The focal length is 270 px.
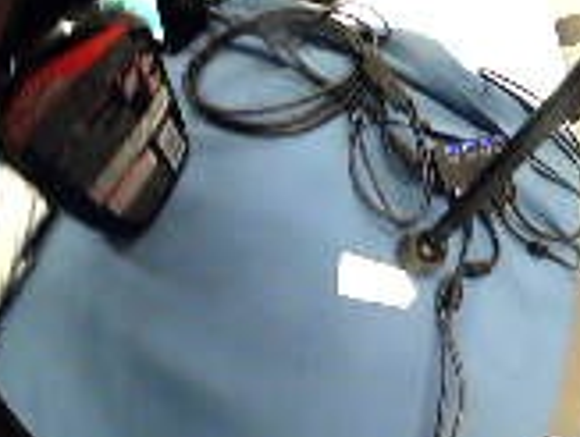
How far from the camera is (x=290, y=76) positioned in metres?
0.244

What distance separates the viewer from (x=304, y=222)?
0.645ft

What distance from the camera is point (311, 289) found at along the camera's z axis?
18.0 cm

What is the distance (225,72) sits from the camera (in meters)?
0.250

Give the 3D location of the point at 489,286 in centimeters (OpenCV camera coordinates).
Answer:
(16.7, 5.3, 18.0)

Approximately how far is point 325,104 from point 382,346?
0.644ft

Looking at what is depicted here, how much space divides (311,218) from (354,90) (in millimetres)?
120

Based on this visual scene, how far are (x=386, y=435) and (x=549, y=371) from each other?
0.180 m

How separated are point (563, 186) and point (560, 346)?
197 millimetres

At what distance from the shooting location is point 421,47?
24.6cm

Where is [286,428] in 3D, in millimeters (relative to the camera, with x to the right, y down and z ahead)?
(-12, 137, 149)

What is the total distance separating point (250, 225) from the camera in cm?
19.7

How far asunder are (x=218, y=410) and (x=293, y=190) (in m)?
0.163

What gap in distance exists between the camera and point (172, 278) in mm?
187

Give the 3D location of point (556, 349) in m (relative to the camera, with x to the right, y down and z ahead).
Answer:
(0.251, 0.120, 0.149)

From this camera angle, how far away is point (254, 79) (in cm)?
24.4

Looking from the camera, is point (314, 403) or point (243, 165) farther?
point (243, 165)

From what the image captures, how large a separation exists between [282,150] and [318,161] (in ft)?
0.096

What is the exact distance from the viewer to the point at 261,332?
0.566ft
